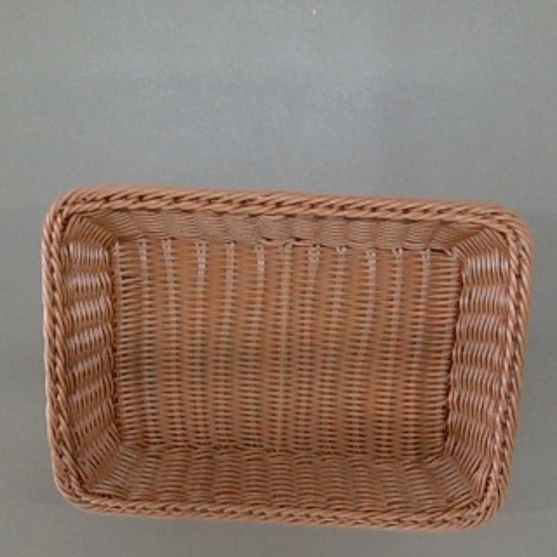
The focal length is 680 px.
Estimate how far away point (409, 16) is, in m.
0.495
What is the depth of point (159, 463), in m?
0.547
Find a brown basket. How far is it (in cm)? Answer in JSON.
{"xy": [286, 357], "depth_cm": 54.2}
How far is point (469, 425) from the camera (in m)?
0.527
